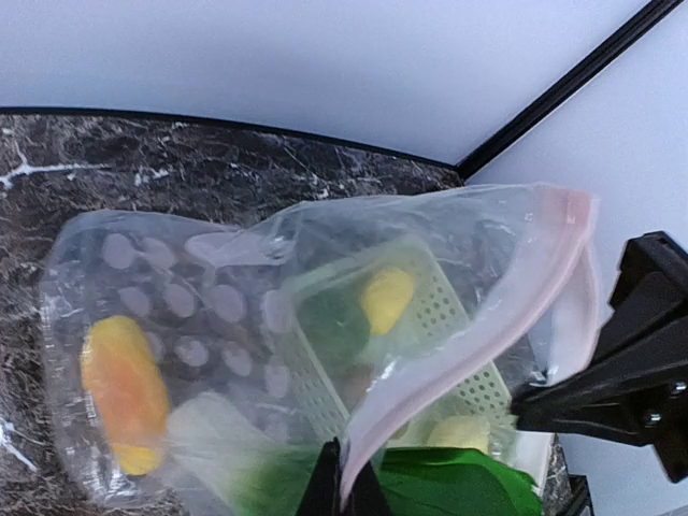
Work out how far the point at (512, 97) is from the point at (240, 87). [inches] About 19.6 inches.
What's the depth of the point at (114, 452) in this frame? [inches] About 9.2 inches.
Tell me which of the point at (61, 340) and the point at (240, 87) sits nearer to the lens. The point at (61, 340).
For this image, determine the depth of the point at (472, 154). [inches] About 29.8 inches.
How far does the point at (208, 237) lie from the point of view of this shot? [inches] About 14.8 inches.
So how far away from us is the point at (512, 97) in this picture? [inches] About 23.8 inches.
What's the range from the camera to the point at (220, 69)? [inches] About 16.1 inches.
